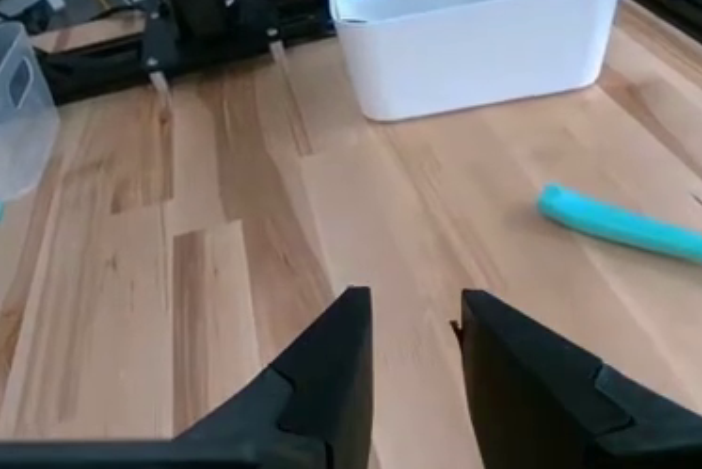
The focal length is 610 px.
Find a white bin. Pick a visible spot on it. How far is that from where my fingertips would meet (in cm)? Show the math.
Where the fingertips would meet: pixel (425, 308), depth ≈ 10.9 cm
White bin: pixel (486, 34), depth ≈ 40.0 cm
Ahead = object depth - fingertip depth = 40.0 - 10.9 = 29.1 cm
Right of the fingertips ≈ 6.9 cm
Down from the fingertips ≈ -13.0 cm
Straight-line distance = √(ahead² + right² + down²) = √(29.1² + 6.9² + (-13.0)²) = 32.6 cm
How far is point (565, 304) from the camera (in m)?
0.30
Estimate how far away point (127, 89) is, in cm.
54.6
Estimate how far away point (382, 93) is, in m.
0.42
